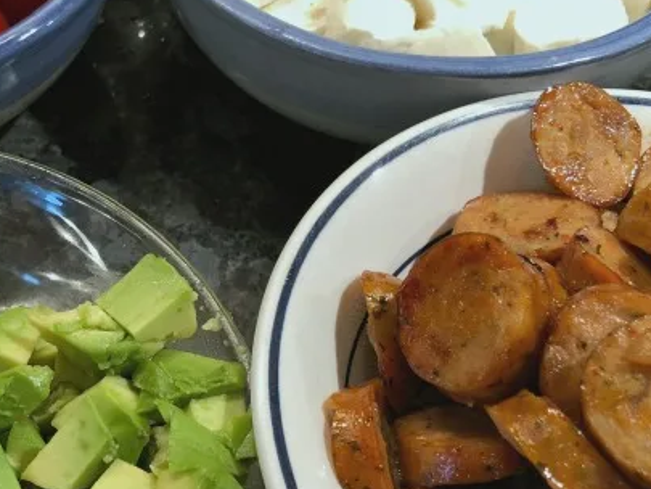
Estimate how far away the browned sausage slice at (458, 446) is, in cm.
21.6
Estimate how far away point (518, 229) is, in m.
0.25
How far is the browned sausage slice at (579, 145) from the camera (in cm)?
25.4
